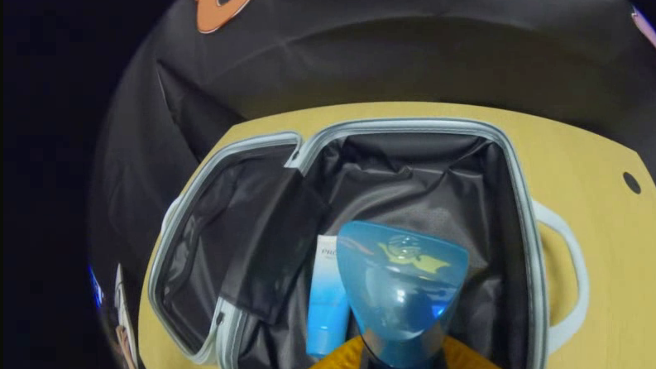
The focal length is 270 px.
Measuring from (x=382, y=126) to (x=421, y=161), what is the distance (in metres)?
0.071

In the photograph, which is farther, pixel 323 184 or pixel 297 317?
pixel 323 184

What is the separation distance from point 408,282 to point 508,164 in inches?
8.90

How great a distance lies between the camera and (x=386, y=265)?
74 millimetres

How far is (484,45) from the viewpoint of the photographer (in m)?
0.419

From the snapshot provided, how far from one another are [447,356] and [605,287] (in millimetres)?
253

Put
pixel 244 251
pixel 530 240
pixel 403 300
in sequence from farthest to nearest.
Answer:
pixel 244 251, pixel 530 240, pixel 403 300

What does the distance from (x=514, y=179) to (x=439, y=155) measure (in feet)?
0.374

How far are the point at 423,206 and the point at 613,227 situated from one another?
261 millimetres

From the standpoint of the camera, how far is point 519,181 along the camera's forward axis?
0.668 feet

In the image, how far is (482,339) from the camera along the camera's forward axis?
0.542ft

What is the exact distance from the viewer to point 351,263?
0.081 metres

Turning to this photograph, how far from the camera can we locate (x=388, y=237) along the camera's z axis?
82 mm

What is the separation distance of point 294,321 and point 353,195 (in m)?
0.182

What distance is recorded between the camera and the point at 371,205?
0.319 m

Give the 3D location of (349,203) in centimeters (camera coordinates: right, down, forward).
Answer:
(2.6, 2.6, 33.1)

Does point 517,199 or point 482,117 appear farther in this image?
point 482,117

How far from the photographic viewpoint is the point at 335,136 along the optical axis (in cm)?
36.1

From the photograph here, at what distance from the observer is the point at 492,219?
0.795 feet

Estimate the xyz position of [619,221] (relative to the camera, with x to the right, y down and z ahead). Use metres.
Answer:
(0.367, 0.024, 0.198)

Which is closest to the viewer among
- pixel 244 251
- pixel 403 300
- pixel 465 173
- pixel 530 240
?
pixel 403 300

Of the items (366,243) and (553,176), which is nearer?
(366,243)

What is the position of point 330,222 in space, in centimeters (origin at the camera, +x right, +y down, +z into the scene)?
(0.3, 5.0, 32.2)
